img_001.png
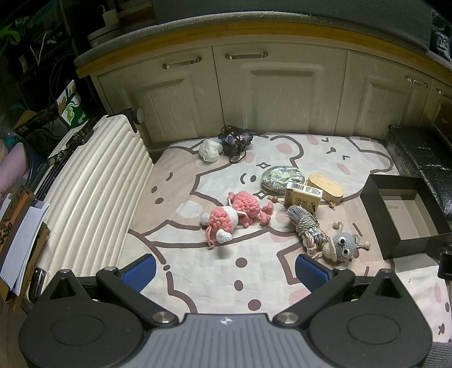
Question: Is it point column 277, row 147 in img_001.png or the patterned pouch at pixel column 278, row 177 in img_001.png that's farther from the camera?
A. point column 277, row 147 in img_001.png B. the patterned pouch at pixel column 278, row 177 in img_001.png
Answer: A

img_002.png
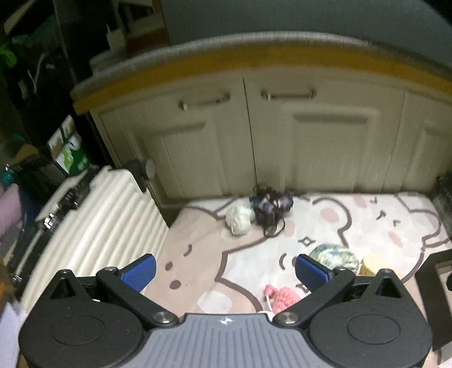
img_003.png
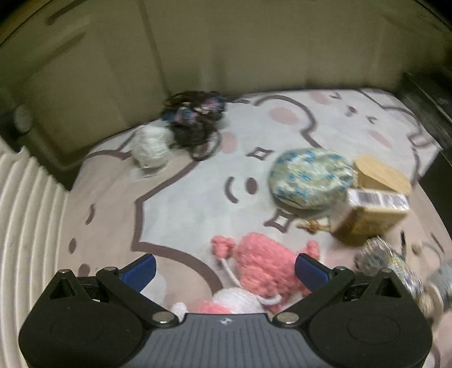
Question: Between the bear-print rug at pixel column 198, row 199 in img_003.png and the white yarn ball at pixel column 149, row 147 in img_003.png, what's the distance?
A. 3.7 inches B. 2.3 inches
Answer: A

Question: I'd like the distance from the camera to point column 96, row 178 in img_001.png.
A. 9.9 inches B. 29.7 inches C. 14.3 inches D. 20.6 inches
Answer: C

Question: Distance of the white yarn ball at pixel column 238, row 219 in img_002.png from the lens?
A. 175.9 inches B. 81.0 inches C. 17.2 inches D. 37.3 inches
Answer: C

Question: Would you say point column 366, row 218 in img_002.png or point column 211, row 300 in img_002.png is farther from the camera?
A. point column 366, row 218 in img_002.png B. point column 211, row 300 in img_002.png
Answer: A

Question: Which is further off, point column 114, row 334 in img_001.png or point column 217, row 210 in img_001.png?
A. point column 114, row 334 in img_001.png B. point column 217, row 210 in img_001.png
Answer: B

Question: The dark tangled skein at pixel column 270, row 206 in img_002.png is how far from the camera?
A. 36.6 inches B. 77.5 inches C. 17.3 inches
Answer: C

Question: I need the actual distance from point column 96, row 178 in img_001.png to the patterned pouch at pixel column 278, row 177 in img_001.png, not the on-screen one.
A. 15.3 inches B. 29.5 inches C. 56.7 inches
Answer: A

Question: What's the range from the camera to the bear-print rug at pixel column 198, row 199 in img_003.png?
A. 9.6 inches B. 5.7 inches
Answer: A

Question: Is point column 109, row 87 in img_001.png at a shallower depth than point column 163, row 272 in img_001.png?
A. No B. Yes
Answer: A

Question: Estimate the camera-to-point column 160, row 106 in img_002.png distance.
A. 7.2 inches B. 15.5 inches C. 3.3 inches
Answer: B

